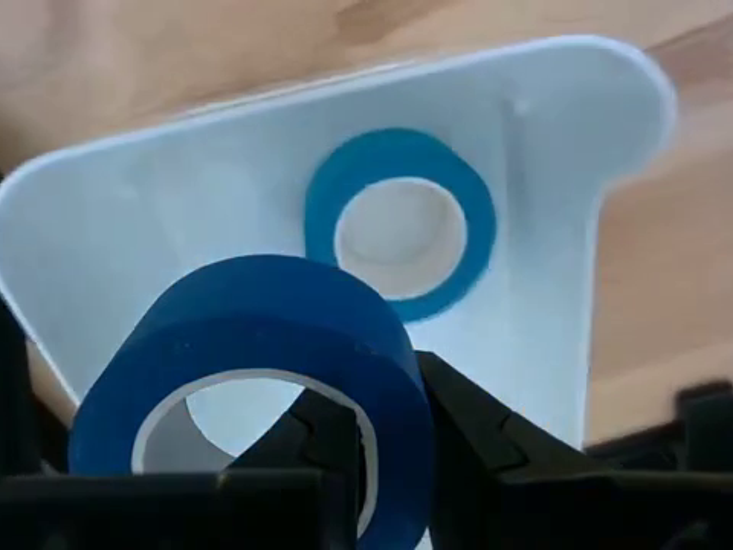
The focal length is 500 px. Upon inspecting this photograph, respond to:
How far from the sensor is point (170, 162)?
17.3 cm

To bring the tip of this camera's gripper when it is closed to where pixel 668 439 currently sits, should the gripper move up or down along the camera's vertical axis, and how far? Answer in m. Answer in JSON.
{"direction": "down", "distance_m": 0.069}

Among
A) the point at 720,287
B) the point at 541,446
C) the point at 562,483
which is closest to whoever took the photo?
the point at 562,483

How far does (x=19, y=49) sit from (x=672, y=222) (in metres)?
0.252

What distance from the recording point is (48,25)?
153 mm

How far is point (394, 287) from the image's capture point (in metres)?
0.192

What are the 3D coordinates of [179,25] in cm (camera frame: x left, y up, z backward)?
(6.1, 8.2, -15.8)

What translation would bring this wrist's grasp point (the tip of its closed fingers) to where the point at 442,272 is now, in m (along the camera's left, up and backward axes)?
(-0.026, 0.021, -0.081)

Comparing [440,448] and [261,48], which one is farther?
[261,48]

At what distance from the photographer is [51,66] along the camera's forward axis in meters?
0.160

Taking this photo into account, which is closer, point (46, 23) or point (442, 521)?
point (442, 521)

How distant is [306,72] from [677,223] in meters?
0.161

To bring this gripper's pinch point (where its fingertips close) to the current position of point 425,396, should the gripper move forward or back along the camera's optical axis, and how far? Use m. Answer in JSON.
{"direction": "back", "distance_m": 0.033}

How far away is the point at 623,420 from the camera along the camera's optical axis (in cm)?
26.9

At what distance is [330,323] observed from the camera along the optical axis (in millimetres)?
74

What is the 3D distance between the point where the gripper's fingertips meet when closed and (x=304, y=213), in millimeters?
92

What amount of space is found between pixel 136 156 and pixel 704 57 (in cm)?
19.9

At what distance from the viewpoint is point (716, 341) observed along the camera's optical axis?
0.802 feet

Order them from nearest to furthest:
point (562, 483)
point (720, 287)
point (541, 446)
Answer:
point (562, 483)
point (541, 446)
point (720, 287)

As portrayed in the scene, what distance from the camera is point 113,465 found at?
7.5cm

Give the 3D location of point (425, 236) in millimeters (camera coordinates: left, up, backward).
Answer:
(-22, 15, -192)

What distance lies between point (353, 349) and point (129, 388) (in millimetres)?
34

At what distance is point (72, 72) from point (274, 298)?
0.141 m

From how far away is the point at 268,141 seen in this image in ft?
0.570

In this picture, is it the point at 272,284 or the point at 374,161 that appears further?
the point at 374,161

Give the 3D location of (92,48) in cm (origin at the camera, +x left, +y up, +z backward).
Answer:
(9.1, 7.5, -15.8)

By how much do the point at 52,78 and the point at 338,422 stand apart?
163mm
